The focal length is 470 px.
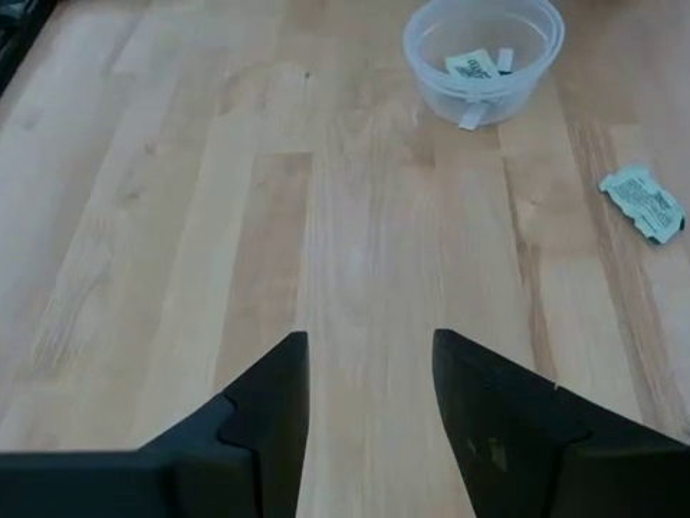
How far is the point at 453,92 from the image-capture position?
1.061 feet

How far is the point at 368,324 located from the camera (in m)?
0.283

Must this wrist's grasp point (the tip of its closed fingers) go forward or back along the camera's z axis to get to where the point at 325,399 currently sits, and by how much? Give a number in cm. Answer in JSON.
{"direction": "forward", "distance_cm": 15.4}

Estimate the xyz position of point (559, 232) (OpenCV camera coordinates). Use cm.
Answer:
(13.5, -1.7, 29.8)

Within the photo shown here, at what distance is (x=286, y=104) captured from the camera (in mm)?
397

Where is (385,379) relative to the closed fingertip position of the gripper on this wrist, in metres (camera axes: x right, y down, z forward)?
(0.018, 0.048, 0.156)

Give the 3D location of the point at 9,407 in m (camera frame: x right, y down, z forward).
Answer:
(-0.218, 0.096, 0.288)

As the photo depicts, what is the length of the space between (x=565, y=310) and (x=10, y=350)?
36.2 centimetres

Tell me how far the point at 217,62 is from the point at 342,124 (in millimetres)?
160

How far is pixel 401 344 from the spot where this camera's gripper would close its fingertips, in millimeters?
169

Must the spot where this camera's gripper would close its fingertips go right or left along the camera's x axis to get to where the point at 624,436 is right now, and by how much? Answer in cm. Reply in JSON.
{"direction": "right", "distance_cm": 3.1}

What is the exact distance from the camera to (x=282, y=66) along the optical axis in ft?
1.394

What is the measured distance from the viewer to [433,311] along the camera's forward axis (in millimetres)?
282

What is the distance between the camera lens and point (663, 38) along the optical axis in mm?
373

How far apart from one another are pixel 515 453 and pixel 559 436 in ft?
0.038

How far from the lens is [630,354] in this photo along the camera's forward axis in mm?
254

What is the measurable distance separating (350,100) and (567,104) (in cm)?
16.6

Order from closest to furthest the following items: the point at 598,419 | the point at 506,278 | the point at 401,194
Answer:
the point at 598,419, the point at 506,278, the point at 401,194

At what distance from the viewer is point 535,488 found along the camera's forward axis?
0.215ft

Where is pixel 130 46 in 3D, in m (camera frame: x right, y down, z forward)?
(-0.227, -0.224, 0.480)

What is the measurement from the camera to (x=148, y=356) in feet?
0.962

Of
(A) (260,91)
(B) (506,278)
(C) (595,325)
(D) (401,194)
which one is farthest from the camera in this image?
(A) (260,91)

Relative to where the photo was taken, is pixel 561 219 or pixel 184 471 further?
pixel 561 219

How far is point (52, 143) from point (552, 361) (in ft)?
1.470

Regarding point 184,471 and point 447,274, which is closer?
point 184,471

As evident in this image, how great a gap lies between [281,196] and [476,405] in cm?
28.2
